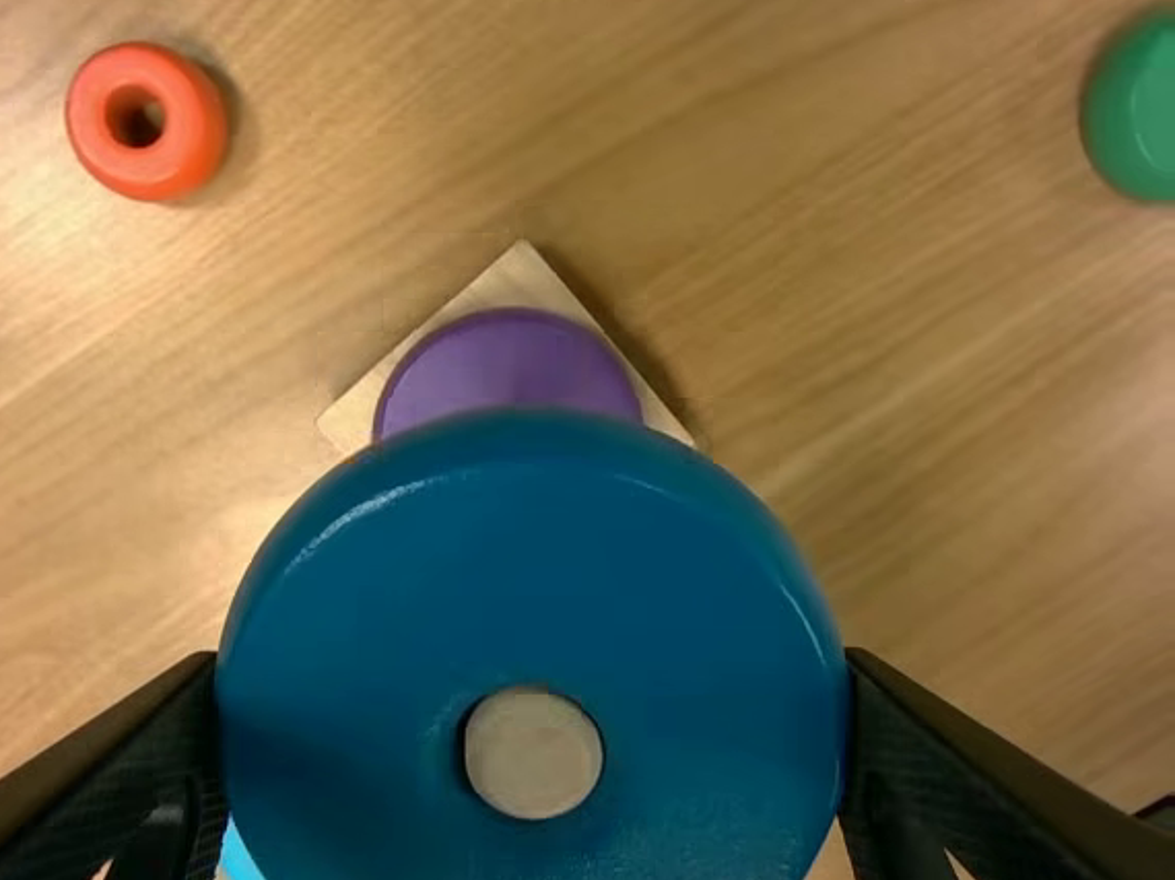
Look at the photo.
### What is the depth value of the pale peg at 532,753, in inches?
3.2

### Set the gripper width for the pale peg at 532,753: how wide is it, in inches?
0.6

